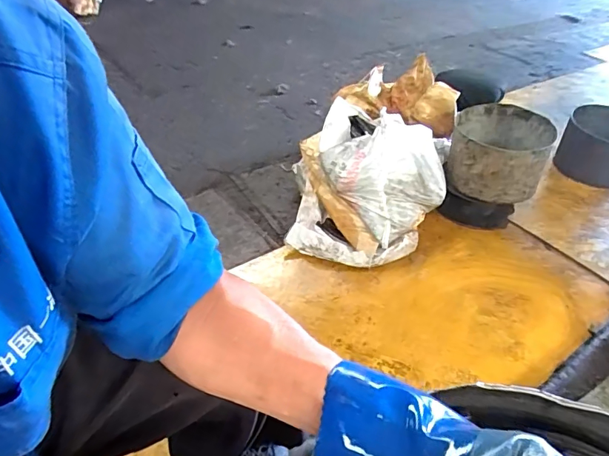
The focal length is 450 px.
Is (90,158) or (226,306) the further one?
(226,306)

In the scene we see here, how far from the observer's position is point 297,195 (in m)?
1.44

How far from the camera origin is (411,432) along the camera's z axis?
332 mm

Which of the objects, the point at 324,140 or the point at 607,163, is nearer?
the point at 324,140

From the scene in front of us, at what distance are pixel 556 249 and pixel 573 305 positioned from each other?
0.21m

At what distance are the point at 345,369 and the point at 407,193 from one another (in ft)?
3.23

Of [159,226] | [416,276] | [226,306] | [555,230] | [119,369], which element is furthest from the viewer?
[555,230]

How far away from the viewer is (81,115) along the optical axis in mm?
264

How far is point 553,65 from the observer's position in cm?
230.9

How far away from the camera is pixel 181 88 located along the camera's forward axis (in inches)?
76.54

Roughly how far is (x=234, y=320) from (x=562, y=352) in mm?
971

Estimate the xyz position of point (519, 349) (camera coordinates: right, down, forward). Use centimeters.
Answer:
(51.5, 29.0, 106.9)

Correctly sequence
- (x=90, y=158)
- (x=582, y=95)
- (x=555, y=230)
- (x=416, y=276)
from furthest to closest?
(x=582, y=95) > (x=555, y=230) > (x=416, y=276) > (x=90, y=158)

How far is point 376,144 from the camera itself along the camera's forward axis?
4.106 feet

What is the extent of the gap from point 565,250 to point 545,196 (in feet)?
0.84

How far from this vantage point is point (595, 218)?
1.42 metres

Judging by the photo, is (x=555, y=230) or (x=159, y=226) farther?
(x=555, y=230)

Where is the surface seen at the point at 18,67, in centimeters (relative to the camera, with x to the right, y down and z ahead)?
(-14.4, -8.1, 22.5)

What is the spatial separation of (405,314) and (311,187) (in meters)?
0.45

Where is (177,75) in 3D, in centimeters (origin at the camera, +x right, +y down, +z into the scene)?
(-57.2, -68.9, 201.0)

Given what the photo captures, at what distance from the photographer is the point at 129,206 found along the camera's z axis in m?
0.32

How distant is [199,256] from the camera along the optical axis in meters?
0.37

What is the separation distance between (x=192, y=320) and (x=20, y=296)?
13.8 centimetres
